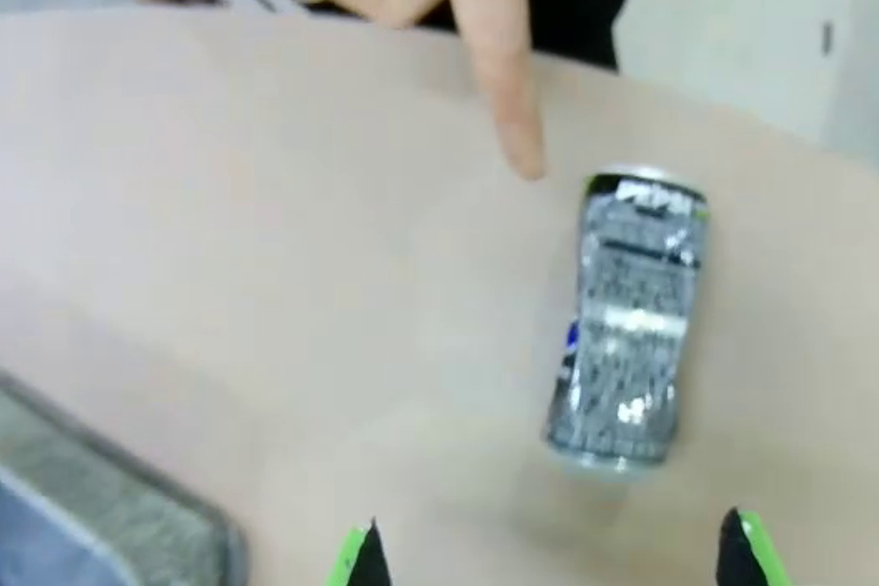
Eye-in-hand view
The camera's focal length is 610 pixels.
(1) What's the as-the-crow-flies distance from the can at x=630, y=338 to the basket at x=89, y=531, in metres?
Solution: Somewhere around 0.251 metres.
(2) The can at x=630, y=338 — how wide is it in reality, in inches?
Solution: Around 1.7 inches across.
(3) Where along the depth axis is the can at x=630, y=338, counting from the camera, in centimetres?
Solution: Estimated at 21.8 centimetres.
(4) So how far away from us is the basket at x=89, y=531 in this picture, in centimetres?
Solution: It's roughly 22.3 centimetres from the lens.
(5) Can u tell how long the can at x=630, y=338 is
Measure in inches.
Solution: Around 4.2 inches long.
